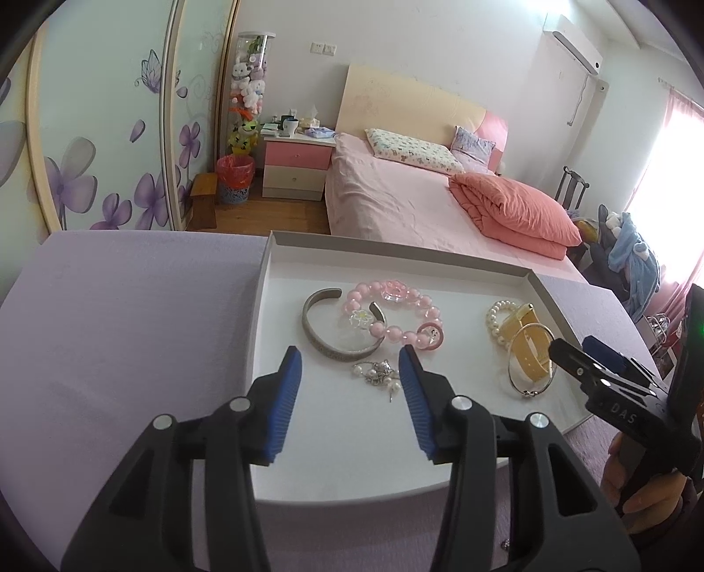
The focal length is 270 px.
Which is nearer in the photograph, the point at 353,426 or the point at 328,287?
the point at 353,426

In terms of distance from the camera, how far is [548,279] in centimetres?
37.8

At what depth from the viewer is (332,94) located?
62.64 inches

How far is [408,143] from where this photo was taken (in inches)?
64.74

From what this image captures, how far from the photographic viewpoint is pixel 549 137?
6.279ft

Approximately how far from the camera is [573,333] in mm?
231

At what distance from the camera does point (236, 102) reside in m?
1.360

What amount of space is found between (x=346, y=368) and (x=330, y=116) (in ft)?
6.623

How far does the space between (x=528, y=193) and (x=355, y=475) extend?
57.52 inches

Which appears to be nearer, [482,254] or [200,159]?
[482,254]

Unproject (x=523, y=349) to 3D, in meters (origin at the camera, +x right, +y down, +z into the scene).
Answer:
(0.160, 0.058, 0.209)

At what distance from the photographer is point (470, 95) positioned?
1653mm

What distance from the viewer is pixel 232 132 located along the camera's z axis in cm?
153.1

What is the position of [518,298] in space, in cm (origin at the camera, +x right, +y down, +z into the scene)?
(21.7, 1.5, 30.2)

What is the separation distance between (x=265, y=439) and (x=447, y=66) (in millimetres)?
2379

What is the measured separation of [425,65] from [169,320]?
7.378ft

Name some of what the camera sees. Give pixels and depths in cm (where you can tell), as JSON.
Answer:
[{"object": "nightstand", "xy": [297, 167], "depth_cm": 164.8}, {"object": "flowered wardrobe", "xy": [110, 132]}, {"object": "silver cuff", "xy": [317, 339], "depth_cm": 18.8}, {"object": "white tray", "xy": [282, 264], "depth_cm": 23.9}, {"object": "yellow watch", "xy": [535, 352]}, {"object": "pink bed", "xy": [396, 198], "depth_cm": 116.7}]

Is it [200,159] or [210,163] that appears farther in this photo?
[210,163]
